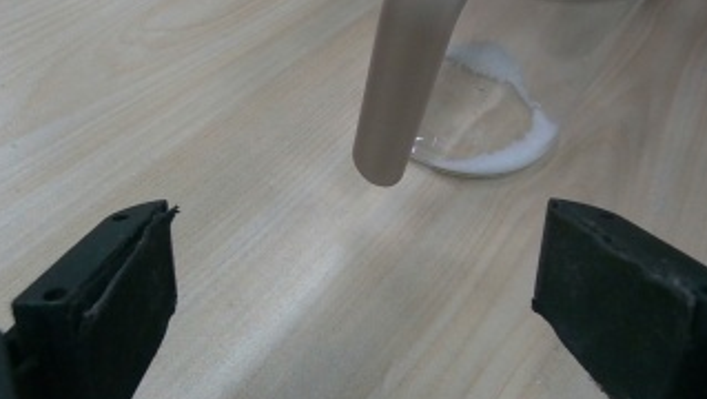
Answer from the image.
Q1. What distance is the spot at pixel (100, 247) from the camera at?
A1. 7.3cm

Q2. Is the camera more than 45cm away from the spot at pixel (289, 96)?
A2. No

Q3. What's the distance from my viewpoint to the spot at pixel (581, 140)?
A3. 20.1cm

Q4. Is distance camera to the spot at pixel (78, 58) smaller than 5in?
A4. No

